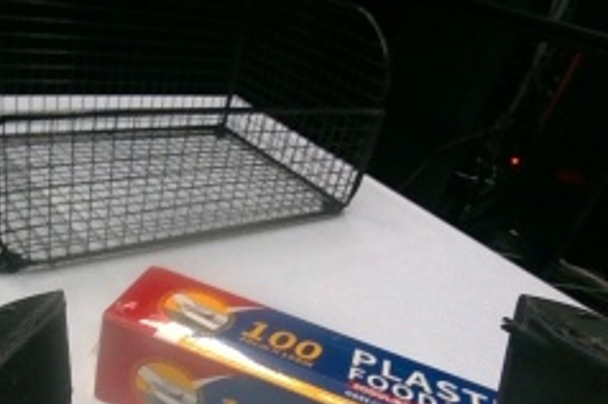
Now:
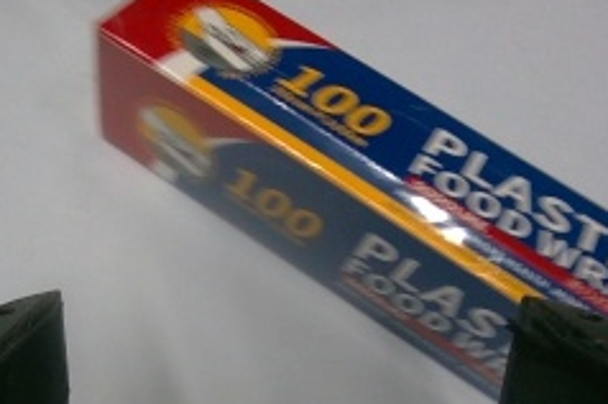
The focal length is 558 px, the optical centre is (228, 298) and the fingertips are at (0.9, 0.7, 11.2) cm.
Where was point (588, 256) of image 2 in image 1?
out of view
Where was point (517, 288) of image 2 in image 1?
out of view
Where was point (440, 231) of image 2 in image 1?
out of view
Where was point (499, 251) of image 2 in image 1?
out of view
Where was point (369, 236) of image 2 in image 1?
out of view
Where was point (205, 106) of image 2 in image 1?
[194, 355]
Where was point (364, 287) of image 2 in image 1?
out of view
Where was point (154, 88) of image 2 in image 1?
[152, 350]
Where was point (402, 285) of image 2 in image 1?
out of view
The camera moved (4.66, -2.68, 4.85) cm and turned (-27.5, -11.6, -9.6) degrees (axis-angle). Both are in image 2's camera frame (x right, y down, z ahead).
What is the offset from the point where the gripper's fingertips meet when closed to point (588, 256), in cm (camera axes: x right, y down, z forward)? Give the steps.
In image 1: out of view, so can't triangulate
Estimated depth ≈ 17.0 cm
Right of the camera = (x − centre x) × depth / focal length = (588 − 228) × 17.0 / 558 = 11.0 cm
Down from the camera = (y − centre y) × depth / focal length = (256 − 298) × 17.0 / 558 = -1.3 cm
Offset = (right, down, depth) − fingertips = (11.0, -1.3, 17.0) − (0.9, 0.7, 11.2) = (10.1, -2.0, 5.8) cm
Between the fingers? no
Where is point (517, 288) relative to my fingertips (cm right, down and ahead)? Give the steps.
In image 1: out of view, so can't triangulate
Estimated depth ≈ 16.2 cm
Right of the camera = (x − centre x) × depth / focal length = (517 − 228) × 16.2 / 558 = 8.4 cm
Down from the camera = (y − centre y) × depth / focal length = (288 − 298) × 16.2 / 558 = -0.3 cm
Offset = (right, down, depth) − fingertips = (8.4, -0.3, 16.2) − (0.9, 0.7, 11.2) = (7.5, -1.0, 5.0) cm
Between the fingers? no
